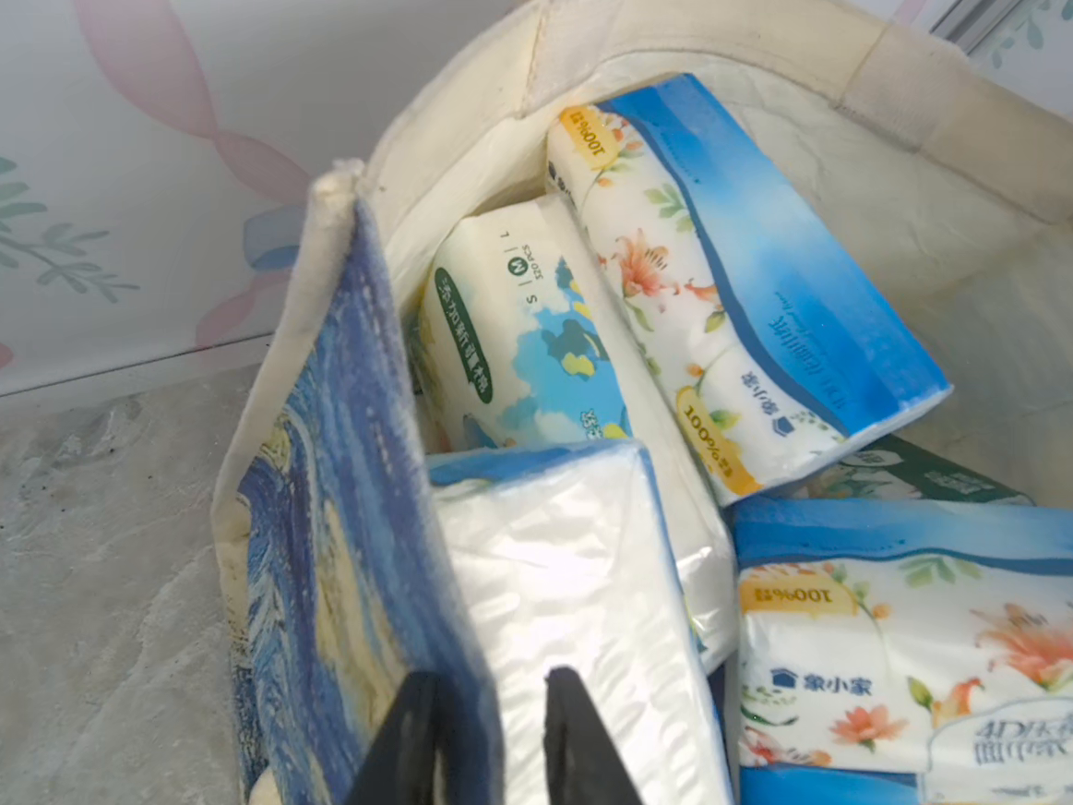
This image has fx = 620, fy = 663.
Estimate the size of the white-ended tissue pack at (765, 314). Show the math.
Actual span ≈ 13.4 cm
Edge pixels: (645, 88), (841, 456)
Apparent span = √((841 - 645)² + (456 - 88)²) = 417 px
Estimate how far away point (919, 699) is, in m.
0.151
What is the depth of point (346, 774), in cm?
13.6
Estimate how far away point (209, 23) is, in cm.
25.3
